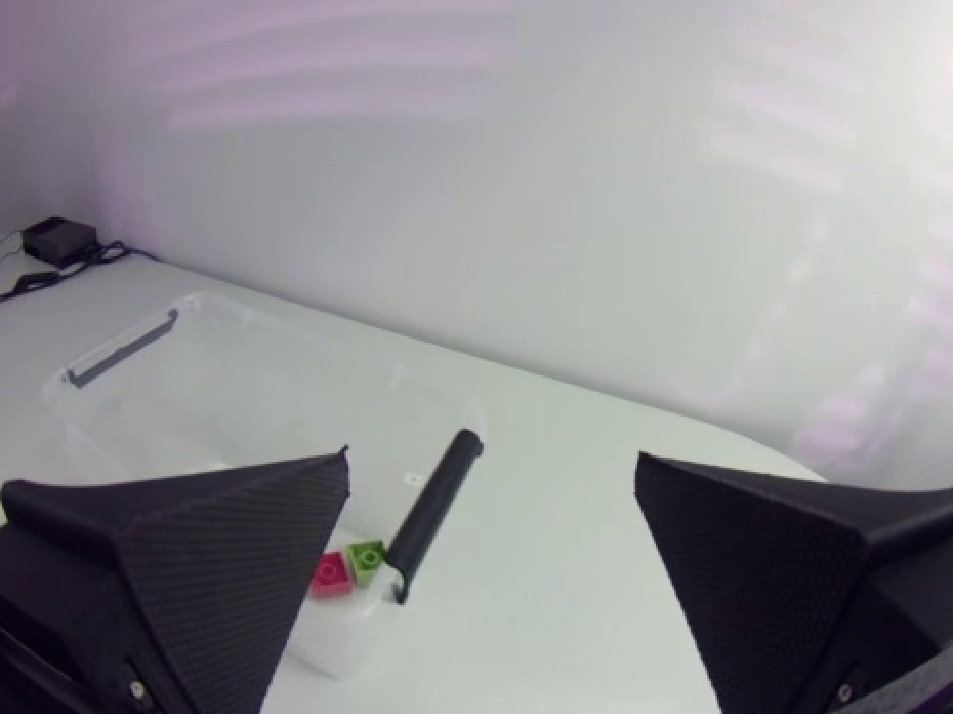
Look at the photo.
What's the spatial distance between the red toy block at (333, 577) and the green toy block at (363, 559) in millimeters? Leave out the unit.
30

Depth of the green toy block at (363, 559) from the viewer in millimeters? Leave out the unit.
337

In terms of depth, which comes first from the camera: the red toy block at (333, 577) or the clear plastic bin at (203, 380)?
red toy block

